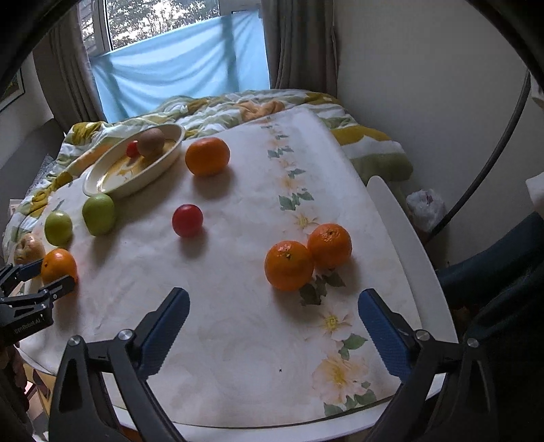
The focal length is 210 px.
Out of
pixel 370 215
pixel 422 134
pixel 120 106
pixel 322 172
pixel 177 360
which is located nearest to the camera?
pixel 177 360

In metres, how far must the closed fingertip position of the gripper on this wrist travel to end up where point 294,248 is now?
0.03

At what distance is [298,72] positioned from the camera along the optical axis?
42.32 inches

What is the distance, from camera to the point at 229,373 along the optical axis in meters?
0.12

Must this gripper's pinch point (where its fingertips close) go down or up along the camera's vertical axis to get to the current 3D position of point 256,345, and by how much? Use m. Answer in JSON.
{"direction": "down", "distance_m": 0.045}

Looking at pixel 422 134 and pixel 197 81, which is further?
pixel 197 81

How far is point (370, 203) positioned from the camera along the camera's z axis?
0.629 feet

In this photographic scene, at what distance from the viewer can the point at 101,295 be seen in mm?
156

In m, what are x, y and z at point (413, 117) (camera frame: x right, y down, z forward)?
(0.521, -0.425, 0.550)

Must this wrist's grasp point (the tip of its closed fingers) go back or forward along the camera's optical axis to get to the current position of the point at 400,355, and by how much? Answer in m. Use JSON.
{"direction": "back", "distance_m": 0.072}

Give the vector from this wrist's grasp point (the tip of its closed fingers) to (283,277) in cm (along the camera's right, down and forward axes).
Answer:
(0.7, -0.4, 1.6)

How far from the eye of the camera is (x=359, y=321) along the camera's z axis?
0.445ft

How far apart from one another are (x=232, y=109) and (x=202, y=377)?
0.88 m

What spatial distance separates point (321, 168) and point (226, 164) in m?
0.12

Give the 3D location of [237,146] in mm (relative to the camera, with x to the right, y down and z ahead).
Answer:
(-54, -133, 300)

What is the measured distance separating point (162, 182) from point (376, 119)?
964 millimetres

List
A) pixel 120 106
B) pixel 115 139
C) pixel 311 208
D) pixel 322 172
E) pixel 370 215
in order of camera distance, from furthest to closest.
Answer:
pixel 120 106, pixel 115 139, pixel 322 172, pixel 311 208, pixel 370 215

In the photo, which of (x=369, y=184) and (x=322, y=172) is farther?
(x=322, y=172)

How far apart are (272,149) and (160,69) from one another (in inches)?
58.53

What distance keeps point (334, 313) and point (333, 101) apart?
109.9cm

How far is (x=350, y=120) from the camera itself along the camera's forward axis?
71.6 centimetres

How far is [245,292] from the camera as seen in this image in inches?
6.31

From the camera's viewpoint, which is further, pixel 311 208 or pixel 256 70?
pixel 256 70

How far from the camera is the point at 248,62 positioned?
1102 mm

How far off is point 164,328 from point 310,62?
1.52 metres

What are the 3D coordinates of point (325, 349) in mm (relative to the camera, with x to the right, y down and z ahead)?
(37, 82, 126)

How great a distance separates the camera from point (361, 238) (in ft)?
0.58
